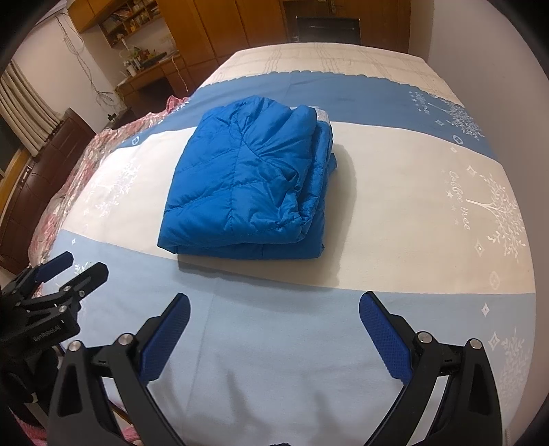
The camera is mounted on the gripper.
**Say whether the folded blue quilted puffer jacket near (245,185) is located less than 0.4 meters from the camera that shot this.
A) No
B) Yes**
B

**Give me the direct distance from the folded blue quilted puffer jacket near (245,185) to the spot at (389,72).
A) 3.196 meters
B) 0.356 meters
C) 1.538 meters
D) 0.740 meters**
D

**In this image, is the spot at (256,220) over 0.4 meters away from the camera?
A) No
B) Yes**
A

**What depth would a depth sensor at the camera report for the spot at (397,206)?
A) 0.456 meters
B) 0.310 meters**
B

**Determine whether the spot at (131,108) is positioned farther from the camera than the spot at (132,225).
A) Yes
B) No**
A

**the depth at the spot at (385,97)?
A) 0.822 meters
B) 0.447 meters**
B

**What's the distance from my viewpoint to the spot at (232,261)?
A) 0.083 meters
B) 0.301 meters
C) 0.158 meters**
B

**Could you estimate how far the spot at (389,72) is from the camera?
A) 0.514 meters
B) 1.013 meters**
A

